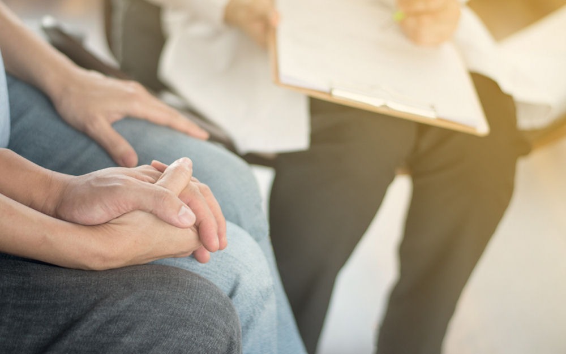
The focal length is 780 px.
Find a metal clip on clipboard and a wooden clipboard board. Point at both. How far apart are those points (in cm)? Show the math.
Metal clip on clipboard: at (384, 101), depth ≈ 75.5 cm
Wooden clipboard board: at (362, 104), depth ≈ 74.8 cm
Gap in the image plane ≈ 2.2 cm
Depth gap = 75.5 - 74.8 = 0.7 cm
Total distance = √(gap in the image plane² + depth gap²) = √(2.2² + 0.7²) = 2.3 cm
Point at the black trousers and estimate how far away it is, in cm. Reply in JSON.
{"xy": [357, 192], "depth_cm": 82.4}
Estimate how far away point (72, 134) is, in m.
0.74
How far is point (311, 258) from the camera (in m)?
0.83
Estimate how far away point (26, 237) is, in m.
0.59
